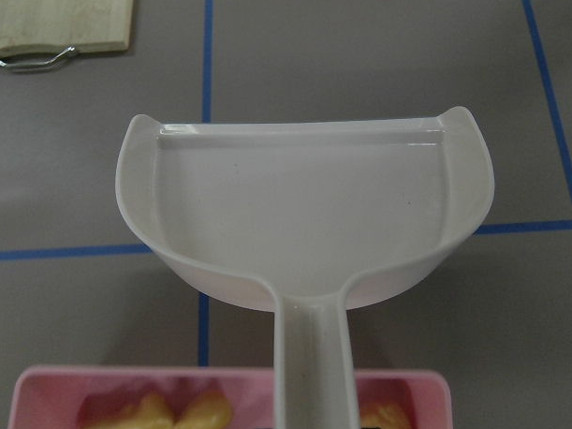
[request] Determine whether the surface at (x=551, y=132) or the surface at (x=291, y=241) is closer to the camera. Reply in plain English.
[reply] Pretty sure it's the surface at (x=291, y=241).
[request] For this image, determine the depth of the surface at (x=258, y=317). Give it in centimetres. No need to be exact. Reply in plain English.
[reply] 37 cm.
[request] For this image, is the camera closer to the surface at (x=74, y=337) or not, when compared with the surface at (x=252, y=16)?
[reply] yes
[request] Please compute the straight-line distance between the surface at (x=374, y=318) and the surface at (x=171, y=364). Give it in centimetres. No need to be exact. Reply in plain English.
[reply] That's roughly 17 cm.
